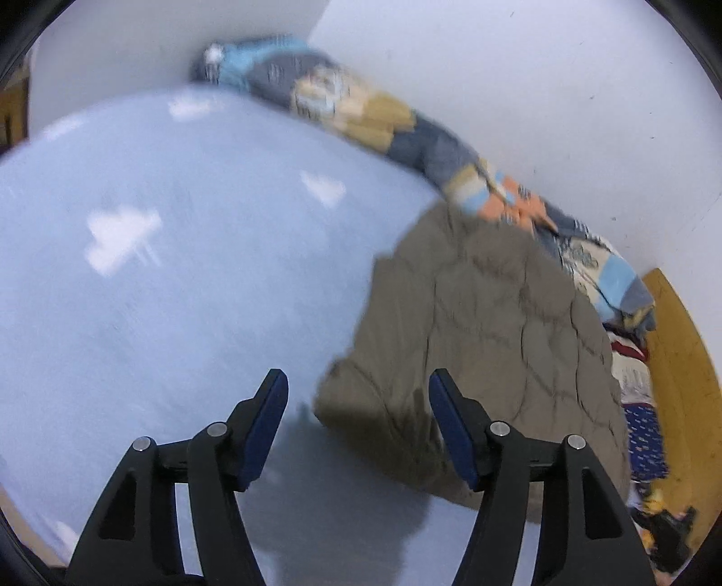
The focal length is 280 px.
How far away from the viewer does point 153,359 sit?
Roughly 157mm.
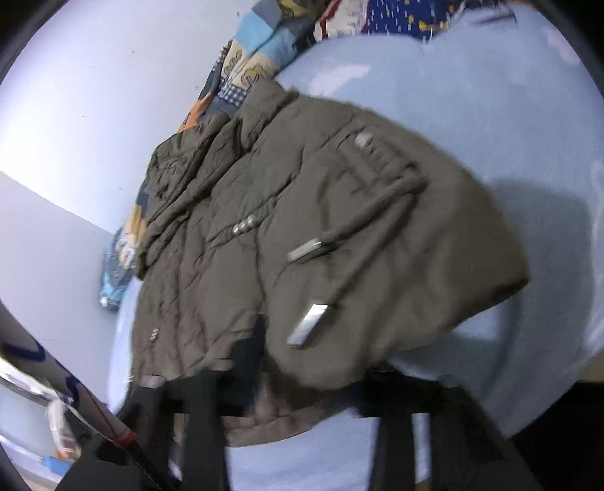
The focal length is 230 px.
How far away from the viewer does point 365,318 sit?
Roughly 81mm.
